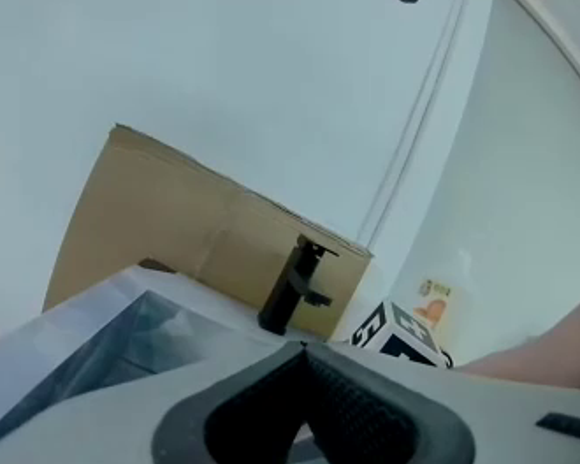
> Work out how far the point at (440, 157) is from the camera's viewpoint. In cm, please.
59.4 centimetres.
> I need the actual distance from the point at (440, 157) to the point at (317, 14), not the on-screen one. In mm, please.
474 millimetres.
